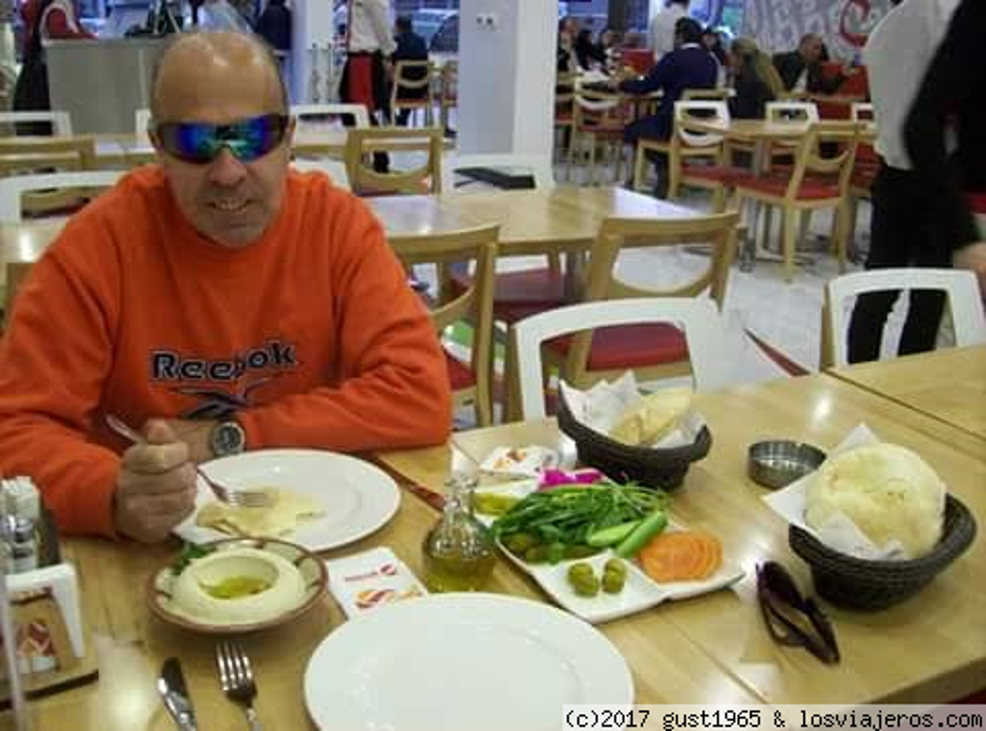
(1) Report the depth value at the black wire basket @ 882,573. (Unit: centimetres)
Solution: Around 144.3 centimetres.
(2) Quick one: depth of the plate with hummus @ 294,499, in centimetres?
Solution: Around 162.9 centimetres.
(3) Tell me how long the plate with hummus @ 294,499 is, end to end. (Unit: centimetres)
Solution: Around 21.3 centimetres.
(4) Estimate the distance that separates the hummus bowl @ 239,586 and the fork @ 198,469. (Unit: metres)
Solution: Around 0.284 metres.
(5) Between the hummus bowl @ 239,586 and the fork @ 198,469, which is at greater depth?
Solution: The fork.
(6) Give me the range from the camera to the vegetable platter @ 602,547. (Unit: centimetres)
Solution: Around 154.9 centimetres.
